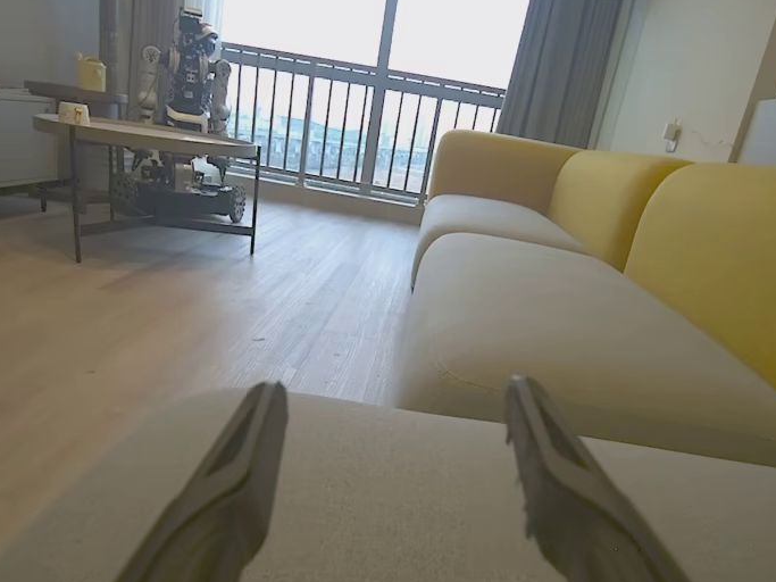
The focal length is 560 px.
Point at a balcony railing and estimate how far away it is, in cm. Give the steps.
Location: (349, 121)
Endpoints: (344, 189), (364, 66)
Size in pixels = sqrt((364 - 344)**2 + (189 - 66)**2) = 125 px
True size ~ 78.0 cm
Distance from the camera = focal length * true size / size in pixels = 560 * 78.0 / 125 = 349.4 cm
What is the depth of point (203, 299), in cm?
174.7
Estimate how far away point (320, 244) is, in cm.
259.1
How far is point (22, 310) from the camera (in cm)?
148.3
